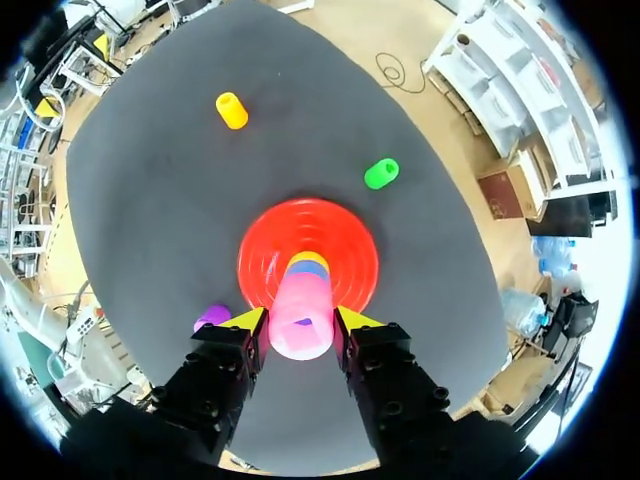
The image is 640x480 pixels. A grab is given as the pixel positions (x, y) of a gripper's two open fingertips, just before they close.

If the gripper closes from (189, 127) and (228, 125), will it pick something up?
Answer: No

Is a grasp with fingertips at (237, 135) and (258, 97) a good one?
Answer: No

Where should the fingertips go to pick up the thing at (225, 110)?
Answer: [[217, 123], [249, 103]]

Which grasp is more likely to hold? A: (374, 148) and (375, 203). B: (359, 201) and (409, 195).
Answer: A

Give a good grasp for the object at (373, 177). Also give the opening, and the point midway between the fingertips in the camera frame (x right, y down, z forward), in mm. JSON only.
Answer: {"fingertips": [[367, 160], [390, 190]], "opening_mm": 46, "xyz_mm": [87, -70, 240]}

